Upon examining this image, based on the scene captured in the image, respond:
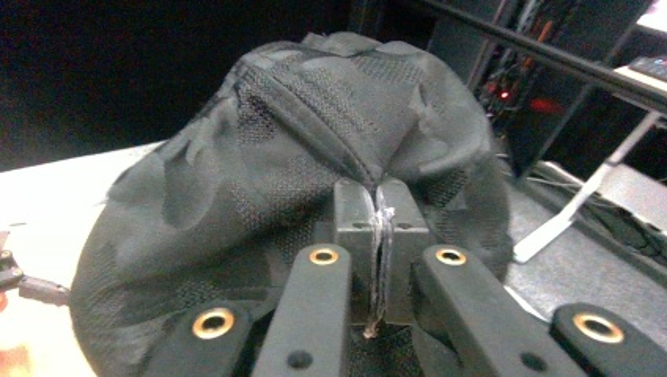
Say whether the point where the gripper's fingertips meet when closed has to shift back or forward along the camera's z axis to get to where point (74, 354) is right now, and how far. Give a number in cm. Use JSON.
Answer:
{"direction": "forward", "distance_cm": 24.4}

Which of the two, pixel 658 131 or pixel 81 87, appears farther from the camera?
pixel 658 131

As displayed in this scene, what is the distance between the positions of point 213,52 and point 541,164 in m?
1.756

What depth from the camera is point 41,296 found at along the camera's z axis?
30.9 centimetres

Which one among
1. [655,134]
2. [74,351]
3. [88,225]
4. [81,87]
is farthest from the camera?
[655,134]

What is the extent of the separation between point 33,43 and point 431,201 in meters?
1.196

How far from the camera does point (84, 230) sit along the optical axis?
0.473 metres

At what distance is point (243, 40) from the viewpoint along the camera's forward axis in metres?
1.218

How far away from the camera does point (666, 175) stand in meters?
1.339

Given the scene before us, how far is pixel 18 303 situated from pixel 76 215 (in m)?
0.138

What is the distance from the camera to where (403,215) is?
0.086 metres

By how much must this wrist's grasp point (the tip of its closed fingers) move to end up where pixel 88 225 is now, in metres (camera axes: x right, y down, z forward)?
(-0.354, 0.046, 0.367)

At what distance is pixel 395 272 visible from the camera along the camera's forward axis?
3.23 inches

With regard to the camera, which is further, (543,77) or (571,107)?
(543,77)

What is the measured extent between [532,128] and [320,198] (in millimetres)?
1812

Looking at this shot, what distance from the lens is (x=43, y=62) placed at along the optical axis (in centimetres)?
93.9

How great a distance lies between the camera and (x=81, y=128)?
1.116 meters

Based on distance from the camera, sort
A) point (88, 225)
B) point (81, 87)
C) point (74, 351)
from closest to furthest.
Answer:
point (74, 351)
point (88, 225)
point (81, 87)

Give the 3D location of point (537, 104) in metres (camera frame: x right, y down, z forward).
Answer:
(0.984, -0.404, 1.637)

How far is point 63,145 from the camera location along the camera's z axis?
1.122 metres

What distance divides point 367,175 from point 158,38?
1.186 meters

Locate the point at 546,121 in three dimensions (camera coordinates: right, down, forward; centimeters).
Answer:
(94.4, -29.4, 150.0)

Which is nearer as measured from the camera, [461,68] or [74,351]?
[74,351]

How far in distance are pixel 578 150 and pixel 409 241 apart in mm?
2115

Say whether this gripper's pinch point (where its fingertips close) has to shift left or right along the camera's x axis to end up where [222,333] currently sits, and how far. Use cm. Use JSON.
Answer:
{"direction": "left", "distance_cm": 2.7}

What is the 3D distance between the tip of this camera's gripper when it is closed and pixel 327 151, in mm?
22

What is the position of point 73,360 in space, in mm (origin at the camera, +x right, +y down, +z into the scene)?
(-270, 179, 353)
